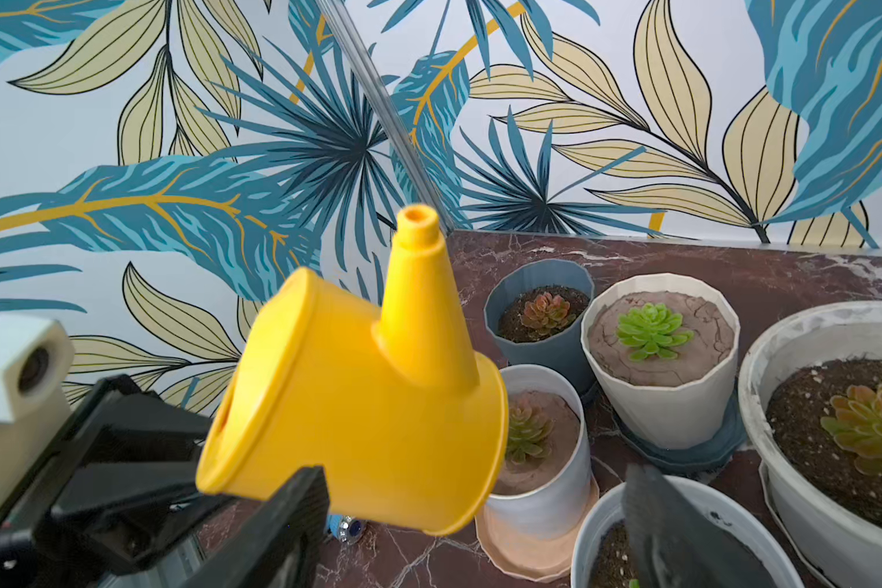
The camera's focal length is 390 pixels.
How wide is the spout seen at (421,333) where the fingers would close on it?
3.2 cm

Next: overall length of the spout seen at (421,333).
6.6 cm

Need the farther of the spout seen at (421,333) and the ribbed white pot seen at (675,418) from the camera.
the ribbed white pot

